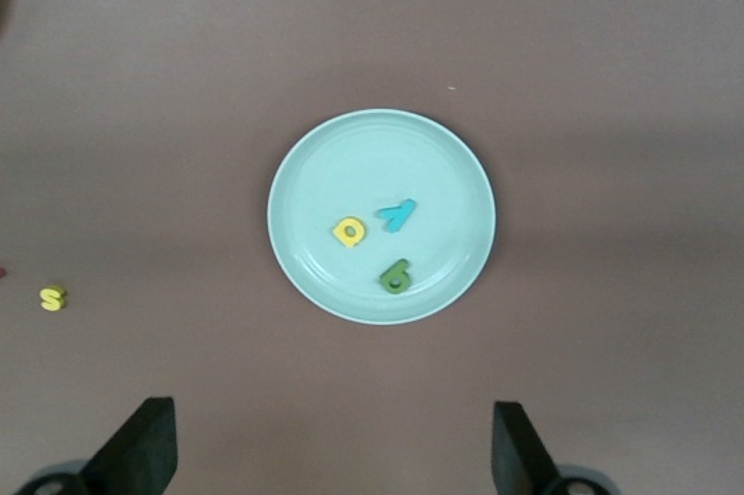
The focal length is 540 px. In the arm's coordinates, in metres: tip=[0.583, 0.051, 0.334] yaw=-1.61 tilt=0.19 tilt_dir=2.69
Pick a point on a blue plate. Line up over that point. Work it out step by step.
Blue plate: pixel (378, 193)
Where the gripper would land: (387, 178)
Error right in the image ~ -0.007 m
Error up in the image ~ -0.014 m
Image right, in the arm's axes = (cos(yaw), sin(yaw)) = (cos(-1.61), sin(-1.61)) = (-0.039, -0.999)
Image up, in the arm's axes = (-sin(yaw), cos(yaw)) = (0.999, -0.039)
Move = error right * image right + error up * image up = -0.007 * (-0.039, -0.999) + (-0.014) * (0.999, -0.039) = (-0.014, 0.008) m
Target = tip + move = (0.583, 0.051) + (-0.014, 0.008) = (0.569, 0.059) m
Distance to move = sqrt((-0.014)**2 + 0.008**2) = 0.016 m
Already lined up (within 0.02 m)? 0.016 < 0.02, so yes
